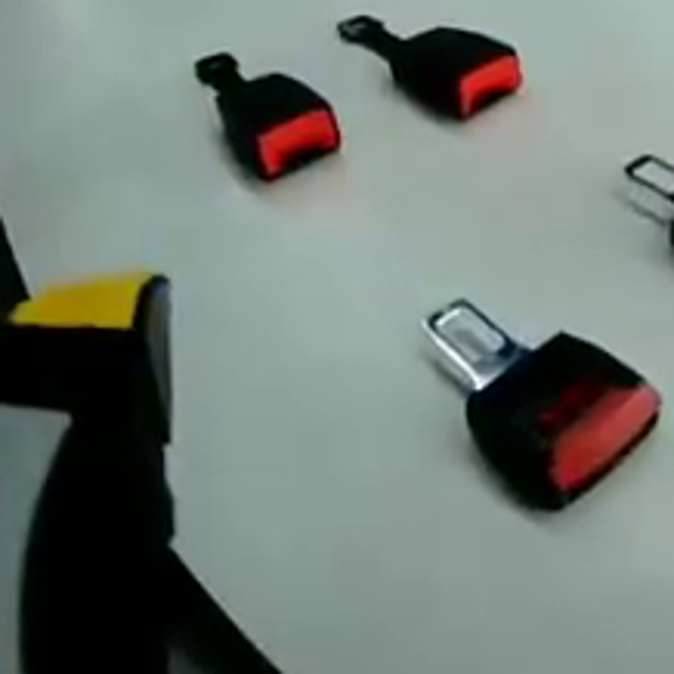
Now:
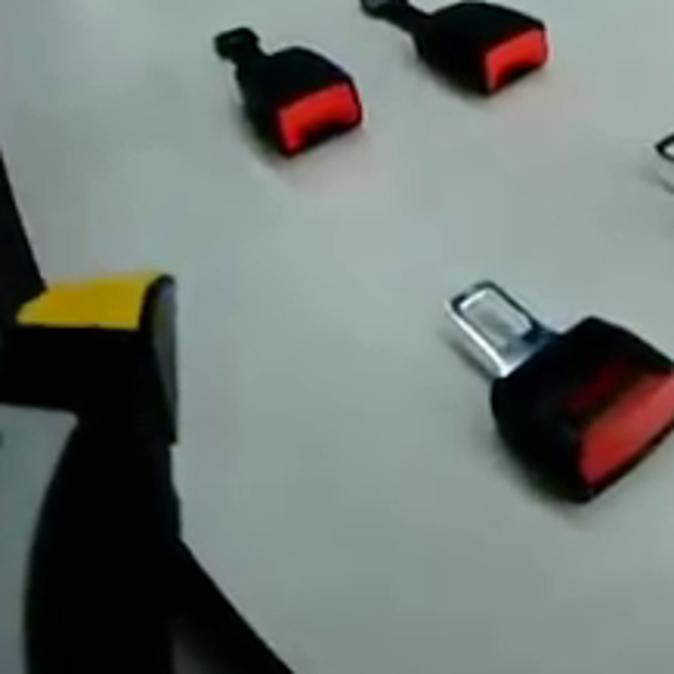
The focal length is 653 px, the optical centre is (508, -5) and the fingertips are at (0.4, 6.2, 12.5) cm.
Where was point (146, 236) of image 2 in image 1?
[130, 255]
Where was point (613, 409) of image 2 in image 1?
[582, 421]
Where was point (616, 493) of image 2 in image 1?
[589, 501]
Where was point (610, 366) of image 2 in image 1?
[580, 380]
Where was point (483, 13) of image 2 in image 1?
[458, 40]
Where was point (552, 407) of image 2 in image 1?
[525, 419]
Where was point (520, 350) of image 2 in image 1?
[494, 365]
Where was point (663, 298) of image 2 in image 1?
[632, 314]
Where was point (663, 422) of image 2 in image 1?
[631, 433]
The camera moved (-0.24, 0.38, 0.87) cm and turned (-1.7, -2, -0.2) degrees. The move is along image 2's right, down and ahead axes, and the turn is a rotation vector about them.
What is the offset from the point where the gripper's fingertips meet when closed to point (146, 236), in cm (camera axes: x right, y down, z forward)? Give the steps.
Same point in image 1: (130, 255)
Lens distortion: too large to triangulate
Estimated depth ≈ 25.0 cm
Right of the camera ≈ -16.5 cm
Down from the camera ≈ 11.0 cm
Offset = (right, down, depth) − fingertips = (-16.5, 11.0, 25.0) − (0.4, 6.2, 12.5) = (-16.9, 4.8, 12.5) cm
Between the fingers? no
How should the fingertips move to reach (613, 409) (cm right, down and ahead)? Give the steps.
Same point in image 1: (582, 421)
Lens distortion: too large to triangulate
Estimated depth ≈ 15.9 cm
Right of the camera ≈ 3.0 cm
Down from the camera ≈ 11.9 cm
Offset = (right, down, depth) − fingertips = (3.0, 11.9, 15.9) − (0.4, 6.2, 12.5) = (2.6, 5.7, 3.4) cm
Between the fingers? no
